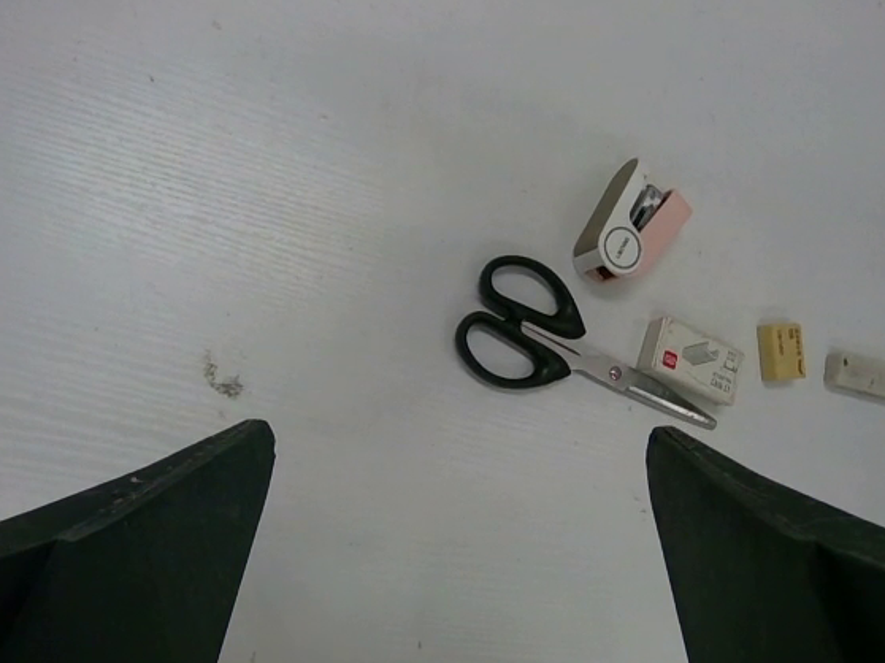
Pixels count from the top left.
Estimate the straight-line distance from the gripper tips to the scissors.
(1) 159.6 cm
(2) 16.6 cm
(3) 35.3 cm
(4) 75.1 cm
(2)
